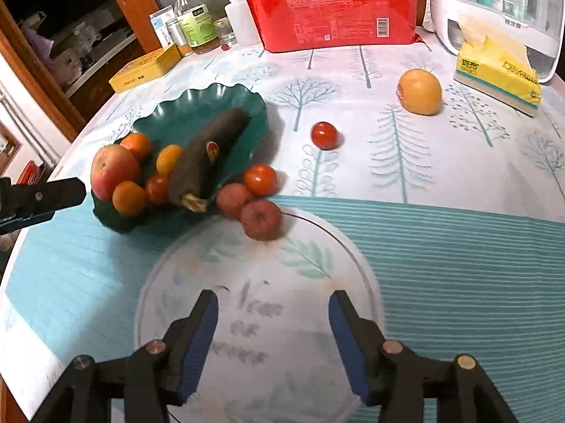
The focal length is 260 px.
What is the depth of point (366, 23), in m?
0.321
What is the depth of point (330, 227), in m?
0.208
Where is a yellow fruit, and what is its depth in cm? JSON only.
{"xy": [419, 91], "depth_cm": 22.0}
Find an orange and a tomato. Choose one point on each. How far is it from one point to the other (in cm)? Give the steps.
Orange: at (129, 198), depth ≈ 23.4 cm
Tomato: at (261, 177), depth ≈ 22.4 cm
Difference across the image ≈ 13.4 cm
Depth difference = 23.4 - 22.4 = 1.0 cm
Total distance = √(difference across the image² + depth difference²) = √(13.4² + 1.0²) = 13.4 cm
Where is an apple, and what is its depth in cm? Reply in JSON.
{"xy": [115, 164], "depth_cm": 24.6}
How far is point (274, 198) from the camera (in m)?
0.236
